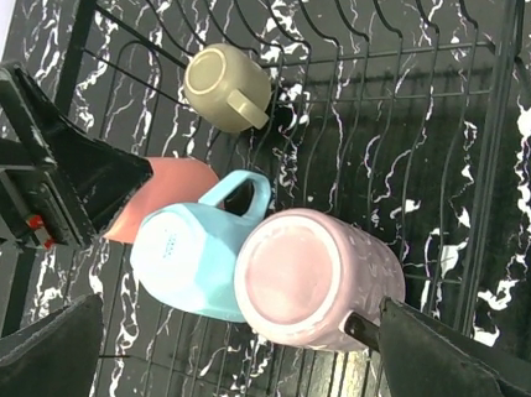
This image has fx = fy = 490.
Query: Would you say the coral pink cup at (x=181, y=179) is to the right of my fingertips?
(A) No
(B) Yes
Result: A
Query: Need to move the gripper away from the mug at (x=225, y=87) — which way sideways should it go?
(A) left
(B) right
Result: B
Query: which way do i move the gripper sideways to get away from the light blue cup at (x=186, y=247)?
(A) right
(B) left
Result: A
Query: Toward the light blue cup at (x=186, y=247), does the coral pink cup at (x=181, y=179) need to move up or down in the image?
(A) down
(B) up
Result: A
Query: Hey, in this wrist-cam shot, is the coral pink cup at (x=181, y=179) down or up from the mug?
(A) down
(B) up
Result: A
